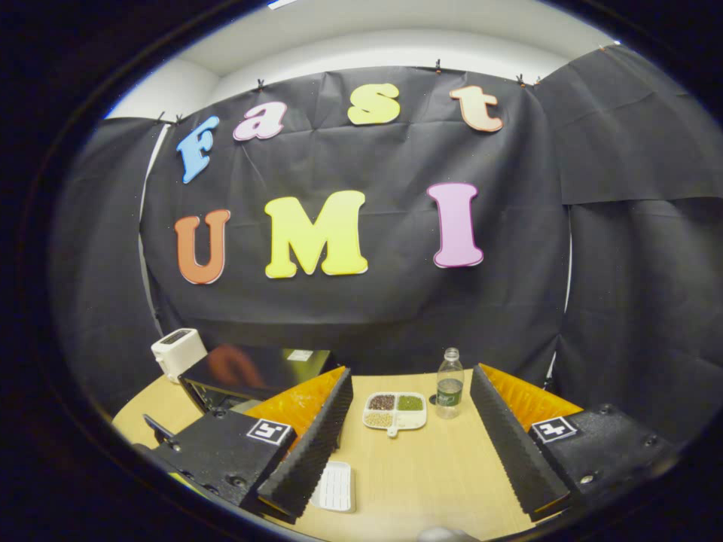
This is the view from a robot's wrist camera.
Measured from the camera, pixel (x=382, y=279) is 75.3 cm away.
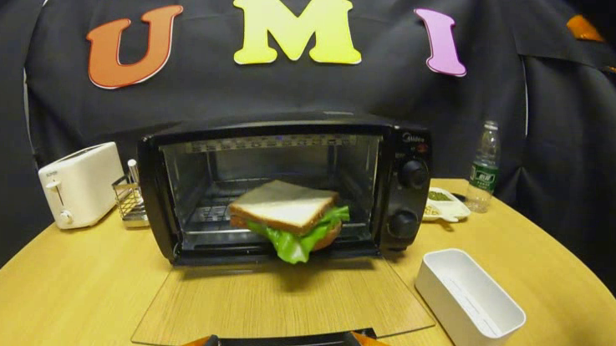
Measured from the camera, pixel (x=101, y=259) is 29.4 cm away.
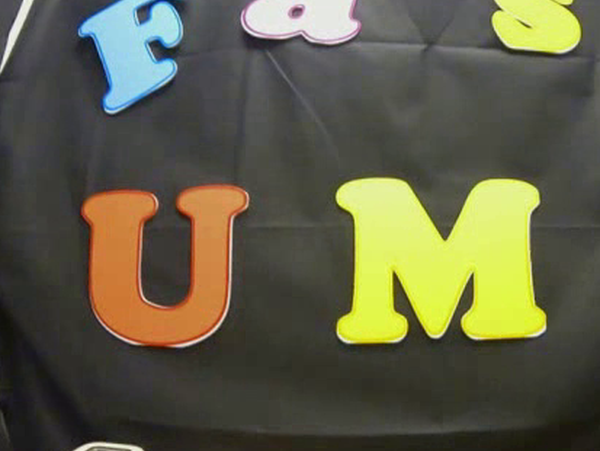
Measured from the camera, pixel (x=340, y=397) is 63.7 cm away.
